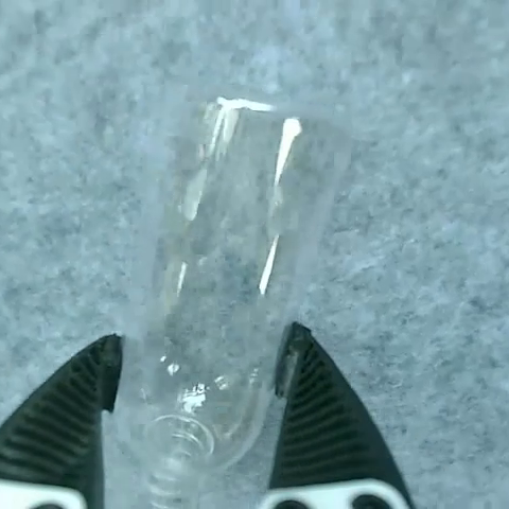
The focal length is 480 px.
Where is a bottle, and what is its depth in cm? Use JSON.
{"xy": [253, 175], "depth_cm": 12.2}
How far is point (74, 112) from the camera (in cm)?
11.8
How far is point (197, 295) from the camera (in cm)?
13.5
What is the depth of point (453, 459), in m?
0.154
